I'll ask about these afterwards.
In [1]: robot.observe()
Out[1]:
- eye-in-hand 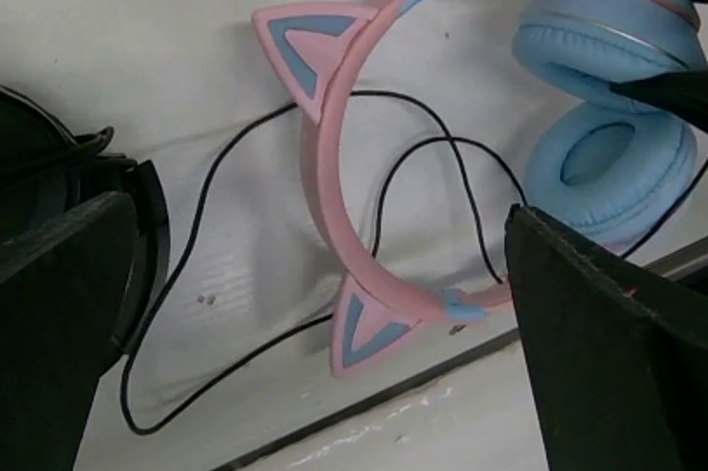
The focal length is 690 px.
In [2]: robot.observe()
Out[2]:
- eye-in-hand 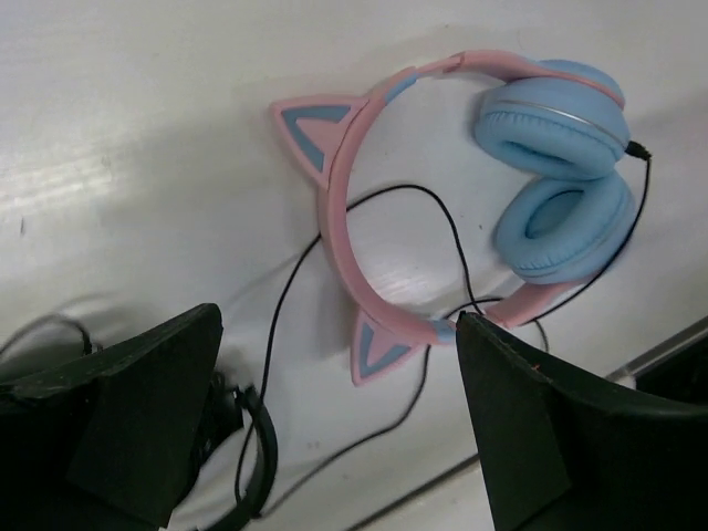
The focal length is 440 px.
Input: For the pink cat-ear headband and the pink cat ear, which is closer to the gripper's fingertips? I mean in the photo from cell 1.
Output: the pink cat-ear headband
